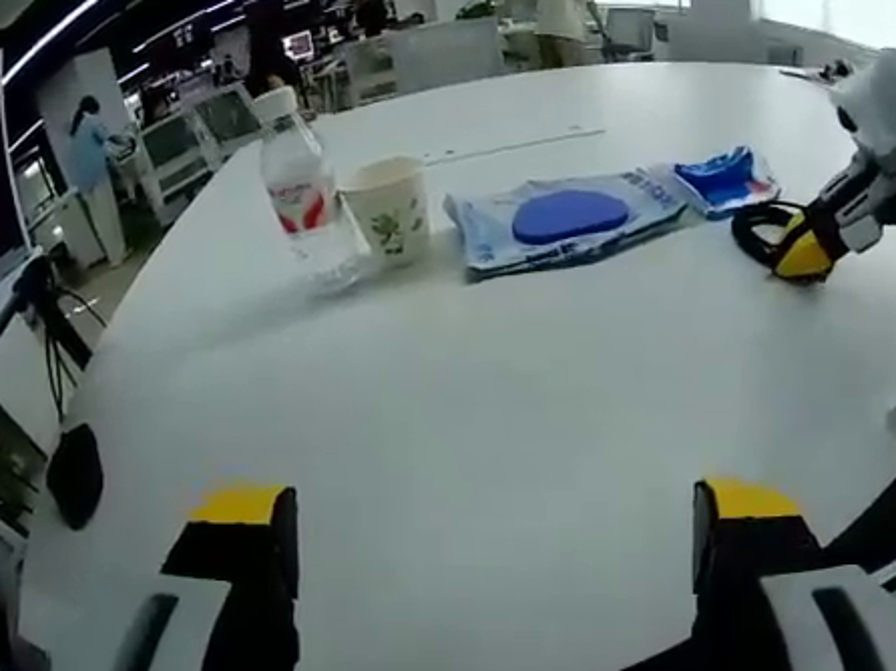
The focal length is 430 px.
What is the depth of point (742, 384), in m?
0.223
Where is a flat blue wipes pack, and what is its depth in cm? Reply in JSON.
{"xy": [563, 213], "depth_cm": 37.7}
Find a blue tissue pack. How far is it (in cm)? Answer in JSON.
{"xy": [724, 179], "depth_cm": 39.5}
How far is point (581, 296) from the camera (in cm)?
30.6
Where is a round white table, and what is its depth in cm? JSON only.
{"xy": [503, 406], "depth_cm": 24.1}
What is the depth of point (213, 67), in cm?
240.5
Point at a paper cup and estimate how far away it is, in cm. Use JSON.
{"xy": [386, 209], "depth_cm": 32.9}
